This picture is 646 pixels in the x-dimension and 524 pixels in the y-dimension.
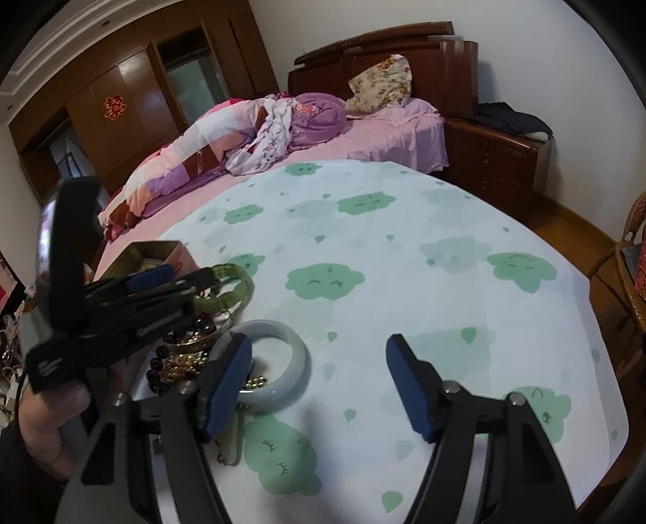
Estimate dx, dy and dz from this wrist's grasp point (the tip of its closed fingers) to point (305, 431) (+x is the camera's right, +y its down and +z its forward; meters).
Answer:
(-0.007, 0.060, 0.000)

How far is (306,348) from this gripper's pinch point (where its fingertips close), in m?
0.050

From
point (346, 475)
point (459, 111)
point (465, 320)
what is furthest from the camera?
point (459, 111)

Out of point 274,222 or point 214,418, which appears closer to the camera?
point 214,418

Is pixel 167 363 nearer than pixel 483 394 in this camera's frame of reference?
No

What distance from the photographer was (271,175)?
399 millimetres

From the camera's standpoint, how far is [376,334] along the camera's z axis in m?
0.166

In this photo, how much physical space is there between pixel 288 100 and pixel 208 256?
1111 millimetres

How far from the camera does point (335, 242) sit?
0.247 metres

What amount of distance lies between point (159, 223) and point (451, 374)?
1083 millimetres

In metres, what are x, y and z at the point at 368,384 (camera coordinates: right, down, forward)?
(0.033, 0.069, 0.142)

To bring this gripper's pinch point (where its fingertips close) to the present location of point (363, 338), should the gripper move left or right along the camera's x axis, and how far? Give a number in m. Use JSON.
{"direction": "right", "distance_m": 0.033}

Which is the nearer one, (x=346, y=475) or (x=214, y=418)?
(x=214, y=418)

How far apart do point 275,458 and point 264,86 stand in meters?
3.569

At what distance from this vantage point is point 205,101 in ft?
9.112

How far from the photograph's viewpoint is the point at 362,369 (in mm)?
151

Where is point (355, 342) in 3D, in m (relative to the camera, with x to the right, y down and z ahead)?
(0.028, 0.047, 0.167)

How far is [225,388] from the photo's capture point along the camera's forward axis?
79mm

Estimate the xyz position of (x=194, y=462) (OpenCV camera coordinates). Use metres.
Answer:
(-0.030, 0.046, 0.042)

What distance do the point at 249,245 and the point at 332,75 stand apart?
78.86 inches

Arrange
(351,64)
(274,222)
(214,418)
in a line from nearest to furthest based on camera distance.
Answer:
(214,418), (274,222), (351,64)

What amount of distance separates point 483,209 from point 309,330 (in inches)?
8.42

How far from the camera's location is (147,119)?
1.957 metres

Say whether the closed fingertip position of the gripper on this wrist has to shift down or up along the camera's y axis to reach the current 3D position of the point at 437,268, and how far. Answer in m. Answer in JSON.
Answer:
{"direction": "up", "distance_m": 0.042}

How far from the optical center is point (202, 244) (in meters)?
0.326

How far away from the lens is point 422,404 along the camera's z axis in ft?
0.219

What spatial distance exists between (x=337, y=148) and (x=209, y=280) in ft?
2.930
